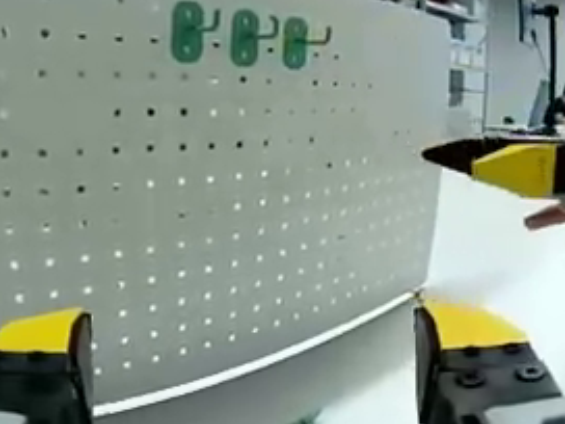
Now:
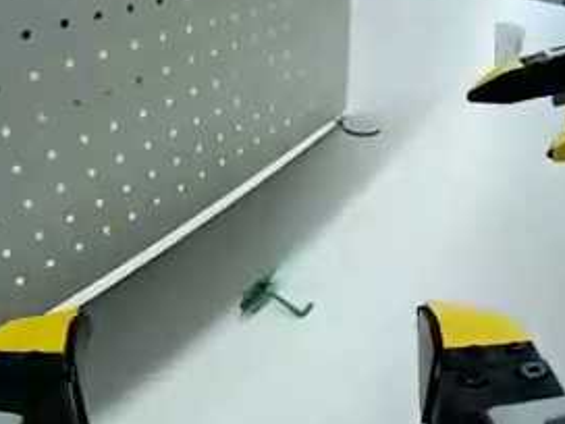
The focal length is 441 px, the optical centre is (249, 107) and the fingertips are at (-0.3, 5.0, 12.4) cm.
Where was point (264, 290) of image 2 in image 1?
out of view
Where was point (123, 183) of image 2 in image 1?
[205, 315]
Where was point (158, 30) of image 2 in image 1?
[259, 196]
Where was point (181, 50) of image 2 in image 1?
[277, 216]
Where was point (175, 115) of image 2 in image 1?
[262, 269]
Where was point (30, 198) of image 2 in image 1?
[92, 288]
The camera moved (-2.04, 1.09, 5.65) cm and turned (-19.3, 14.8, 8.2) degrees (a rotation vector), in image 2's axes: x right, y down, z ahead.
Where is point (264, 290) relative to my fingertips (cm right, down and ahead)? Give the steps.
In image 1: out of view, so can't triangulate
Depth by eye ≈ 30.4 cm
Right of the camera ≈ 1.1 cm
Down from the camera ≈ 13.4 cm
From the fingertips = (right, down, depth) - fingertips = (1.1, 13.4, 30.4) - (-0.3, 5.0, 12.4) = (1.4, 8.4, 18.0) cm
If I closed now, would that point be between the fingertips? no
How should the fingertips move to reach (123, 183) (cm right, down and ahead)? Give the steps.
In image 1: (205, 315)
Lens distortion: too large to triangulate
Depth by eye ≈ 31.0 cm
Right of the camera ≈ -9.2 cm
Down from the camera ≈ 5.6 cm
From the fingertips = (right, down, depth) - fingertips = (-9.2, 5.6, 31.0) - (-0.3, 5.0, 12.4) = (-8.9, 0.6, 18.6) cm
If I closed now, would that point be between the fingertips? no
